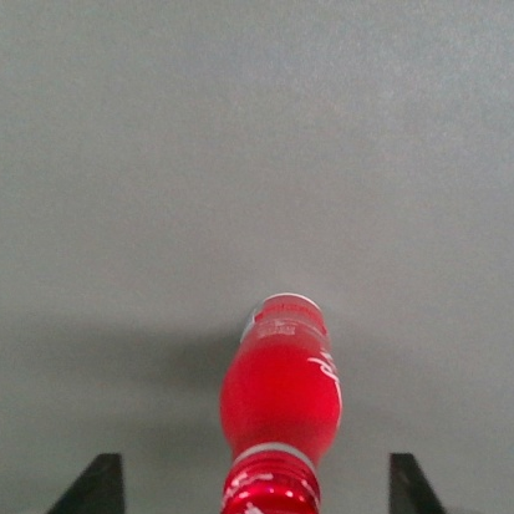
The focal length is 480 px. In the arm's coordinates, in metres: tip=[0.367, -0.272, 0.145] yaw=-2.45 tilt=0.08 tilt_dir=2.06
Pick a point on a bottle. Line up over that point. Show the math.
Bottle: at (281, 391)
Where the gripper would land: (250, 464)
Gap right in the image ≈ 0.010 m
Gap up in the image ≈ 0.010 m
Image right, in the arm's axes = (cos(yaw), sin(yaw)) = (cos(-2.45), sin(-2.45)) = (-0.770, -0.638)
Image up, in the arm's axes = (-sin(yaw), cos(yaw)) = (0.638, -0.770)
Move = gap right × image right + gap up × image up = 0.010 × (-0.770, -0.638) + 0.010 × (0.638, -0.770) = (-0.001, -0.014) m
New position = tip + move = (0.367, -0.272) + (-0.001, -0.014) = (0.366, -0.286) m
Length of the move = √((-0.001)² + (-0.014)²) = 0.014 m
Lined up before the move (within 0.02 m)? 0.014 < 0.02, so yes
